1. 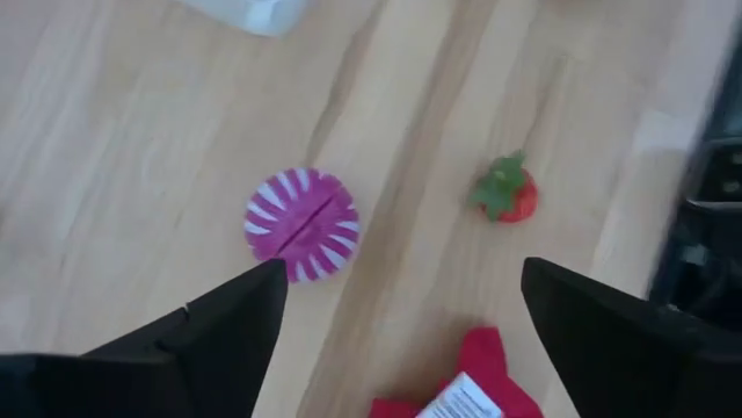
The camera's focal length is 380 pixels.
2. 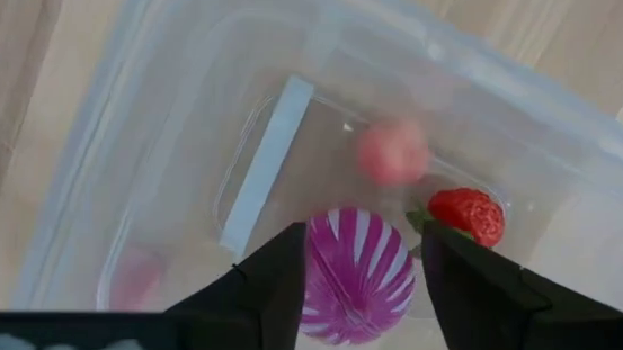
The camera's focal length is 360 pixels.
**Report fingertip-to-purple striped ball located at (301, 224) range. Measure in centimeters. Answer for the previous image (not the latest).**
roughly 7.9 centimetres

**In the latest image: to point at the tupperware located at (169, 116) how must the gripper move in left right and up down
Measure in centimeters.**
left 7.8 centimetres and up 2.5 centimetres

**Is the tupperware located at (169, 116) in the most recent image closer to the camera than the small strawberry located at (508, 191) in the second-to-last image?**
yes

